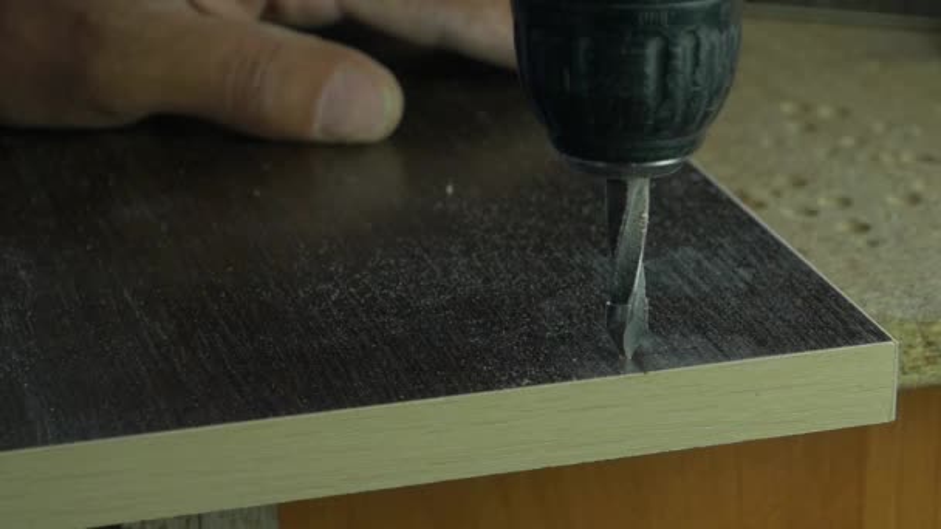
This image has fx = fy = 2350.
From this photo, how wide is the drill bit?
Approximately 0.6 centimetres.

